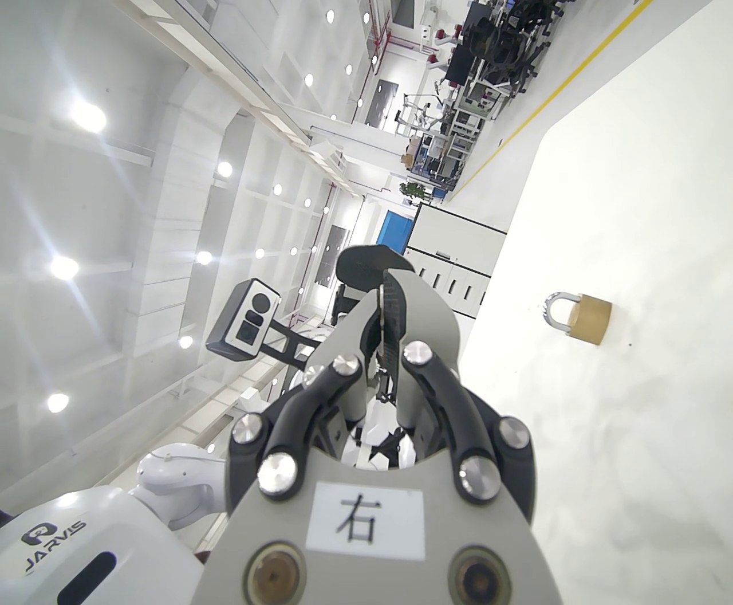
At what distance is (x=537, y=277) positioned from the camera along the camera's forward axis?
16.35 inches

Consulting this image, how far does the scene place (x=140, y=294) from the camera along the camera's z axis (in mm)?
3064

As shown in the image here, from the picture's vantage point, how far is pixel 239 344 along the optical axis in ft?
0.720

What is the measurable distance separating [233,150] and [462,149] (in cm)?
414.6

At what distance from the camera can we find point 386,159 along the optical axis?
5099 millimetres

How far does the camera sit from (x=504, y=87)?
12.670 ft

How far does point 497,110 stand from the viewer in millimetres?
4403

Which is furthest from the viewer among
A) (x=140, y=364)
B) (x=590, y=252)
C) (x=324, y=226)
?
(x=324, y=226)

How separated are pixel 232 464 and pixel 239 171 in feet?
14.914

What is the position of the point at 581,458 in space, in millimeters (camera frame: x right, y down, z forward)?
(190, 154, 235)

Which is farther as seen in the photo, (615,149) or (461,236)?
(461,236)

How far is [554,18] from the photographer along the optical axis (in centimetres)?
318.9

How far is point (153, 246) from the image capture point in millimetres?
3023

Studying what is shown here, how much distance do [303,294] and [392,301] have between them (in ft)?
21.276

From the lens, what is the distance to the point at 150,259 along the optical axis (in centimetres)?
303.2

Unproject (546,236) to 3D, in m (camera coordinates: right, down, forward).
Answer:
(0.274, -0.080, 0.425)

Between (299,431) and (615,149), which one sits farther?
(615,149)

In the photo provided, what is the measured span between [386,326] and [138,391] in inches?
186.40

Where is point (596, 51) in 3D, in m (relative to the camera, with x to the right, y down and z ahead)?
(1.691, -1.764, 1.896)

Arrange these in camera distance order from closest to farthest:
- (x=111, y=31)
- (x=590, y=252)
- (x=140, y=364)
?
(x=590, y=252) < (x=111, y=31) < (x=140, y=364)

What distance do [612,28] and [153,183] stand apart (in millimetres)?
4254

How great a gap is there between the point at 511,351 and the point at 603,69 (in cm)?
246.2
